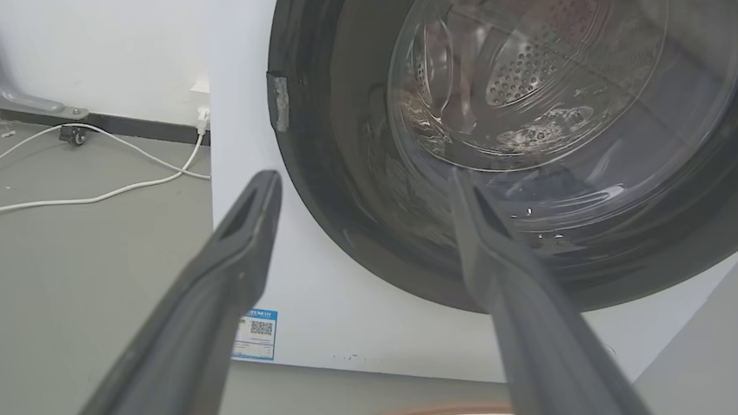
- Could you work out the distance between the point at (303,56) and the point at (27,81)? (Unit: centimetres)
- 106.8 centimetres
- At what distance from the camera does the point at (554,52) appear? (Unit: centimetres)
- 38.9 centimetres
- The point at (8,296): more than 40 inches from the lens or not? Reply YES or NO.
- NO
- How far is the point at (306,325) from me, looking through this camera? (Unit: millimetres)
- 583 millimetres
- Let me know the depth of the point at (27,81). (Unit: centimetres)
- 101.4 centimetres
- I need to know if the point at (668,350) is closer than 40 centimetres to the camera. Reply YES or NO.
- NO
